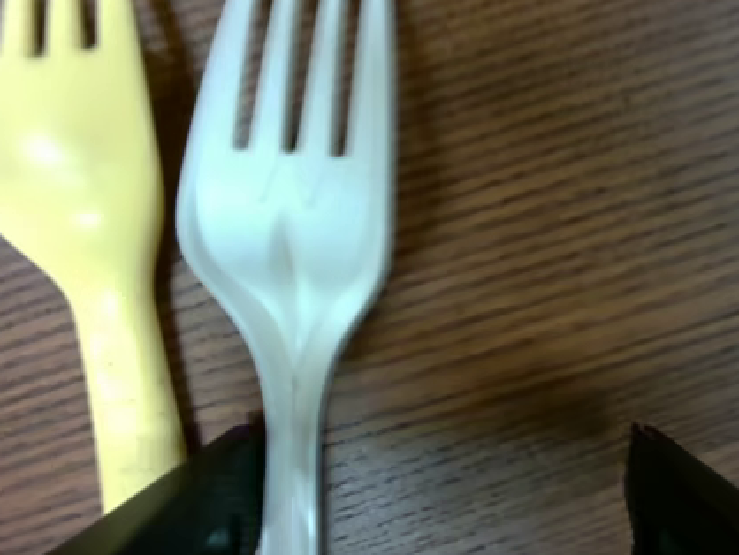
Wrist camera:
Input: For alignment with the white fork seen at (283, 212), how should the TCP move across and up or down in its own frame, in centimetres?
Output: You'd move 2.3 cm left and 4.0 cm up.
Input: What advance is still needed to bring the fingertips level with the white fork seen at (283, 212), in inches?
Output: Looks like 0.3 in.
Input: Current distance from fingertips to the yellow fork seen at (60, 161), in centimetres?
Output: The gap is 7.1 cm.
